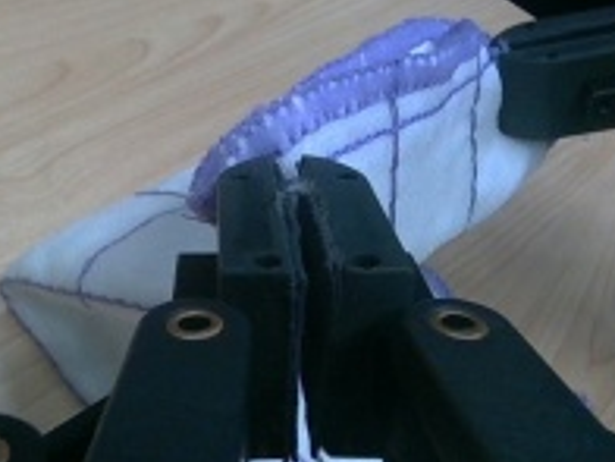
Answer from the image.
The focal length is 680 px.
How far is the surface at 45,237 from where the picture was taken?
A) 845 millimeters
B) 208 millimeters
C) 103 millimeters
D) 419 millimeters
B
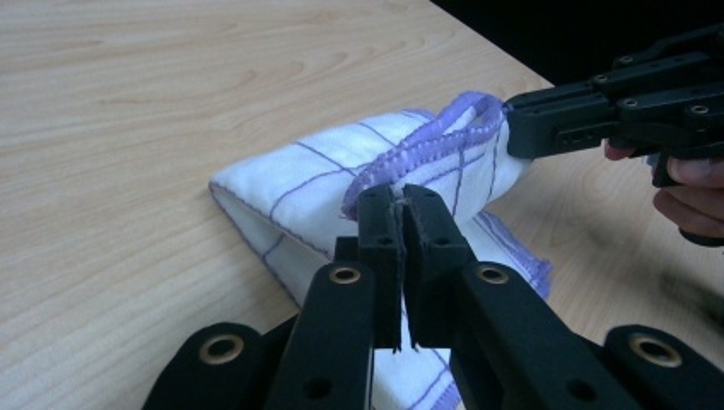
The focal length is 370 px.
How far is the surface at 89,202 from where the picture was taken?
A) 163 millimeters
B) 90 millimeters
A
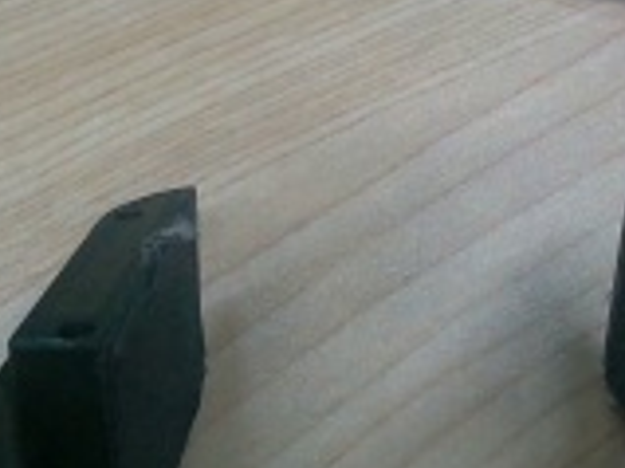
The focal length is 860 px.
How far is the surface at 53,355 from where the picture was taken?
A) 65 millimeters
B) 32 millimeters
A
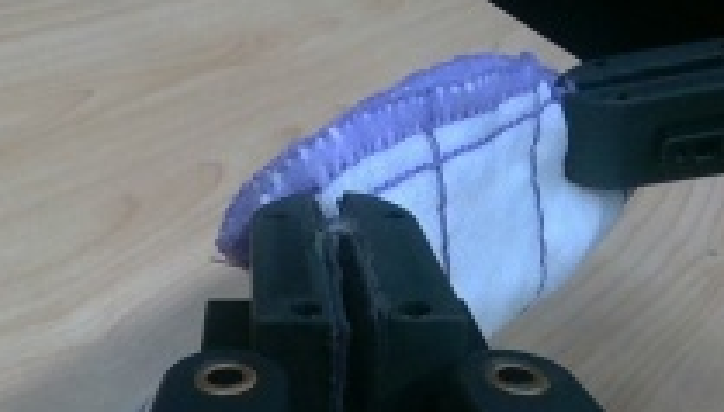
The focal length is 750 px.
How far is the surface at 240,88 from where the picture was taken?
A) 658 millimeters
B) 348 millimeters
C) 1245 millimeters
B
